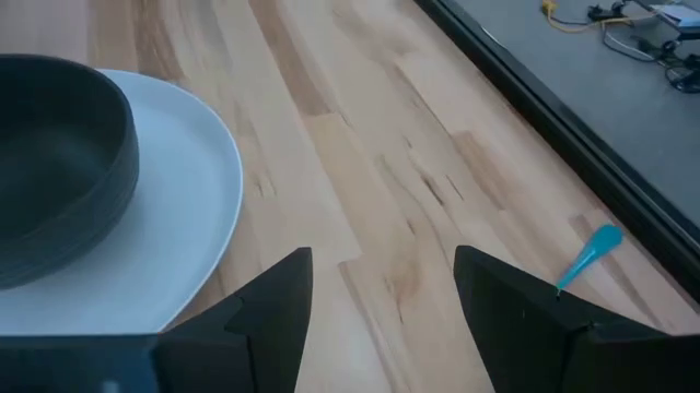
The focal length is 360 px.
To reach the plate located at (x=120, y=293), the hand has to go left.
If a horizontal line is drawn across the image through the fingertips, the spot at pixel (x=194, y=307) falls below it.
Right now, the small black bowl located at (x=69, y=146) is 24.7 centimetres from the gripper tips.
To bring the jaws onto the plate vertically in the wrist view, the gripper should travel 7.6 centimetres down.
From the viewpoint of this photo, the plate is 21.8 centimetres away.
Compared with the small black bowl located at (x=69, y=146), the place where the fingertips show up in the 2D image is lower.
